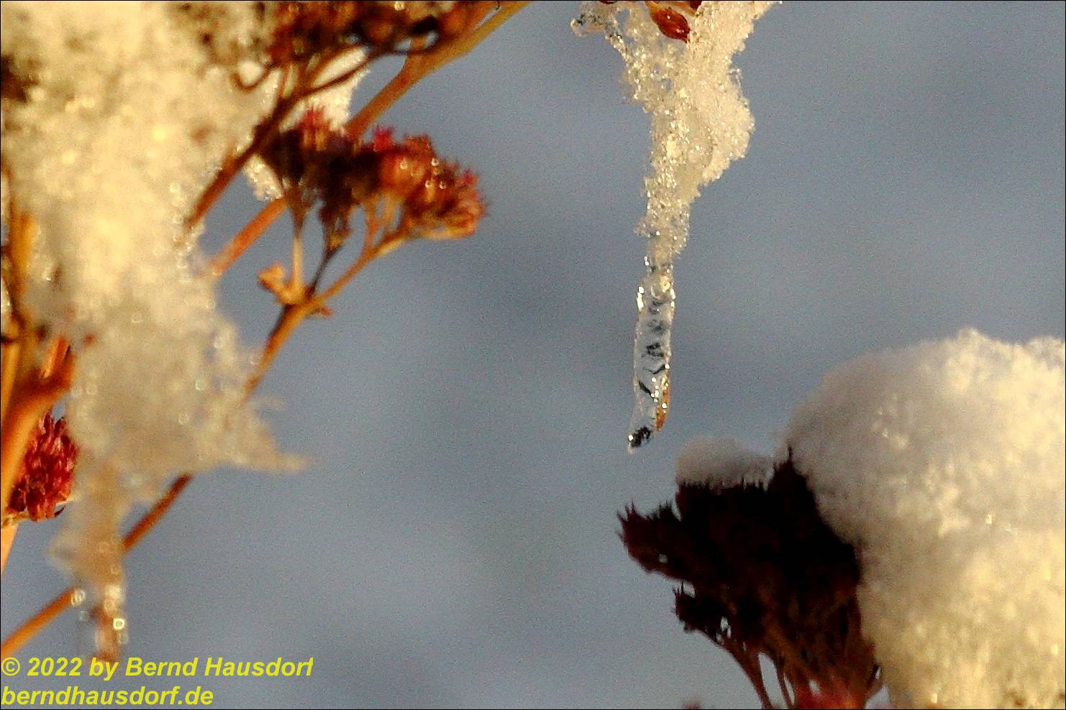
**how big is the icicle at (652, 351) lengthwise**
About 0.02 metres.

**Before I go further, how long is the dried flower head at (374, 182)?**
It comes to about 0.02 metres.

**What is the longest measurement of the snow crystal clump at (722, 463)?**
It's 0.01 metres long.

